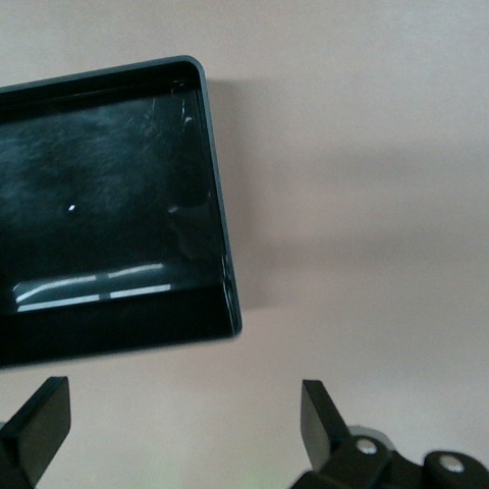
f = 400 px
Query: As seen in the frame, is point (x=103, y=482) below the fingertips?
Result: yes
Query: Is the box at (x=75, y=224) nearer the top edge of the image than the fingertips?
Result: yes
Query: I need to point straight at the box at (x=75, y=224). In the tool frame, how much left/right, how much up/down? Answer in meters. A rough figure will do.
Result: left 0.14 and up 0.05
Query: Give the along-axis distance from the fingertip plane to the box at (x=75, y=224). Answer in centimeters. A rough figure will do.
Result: 27
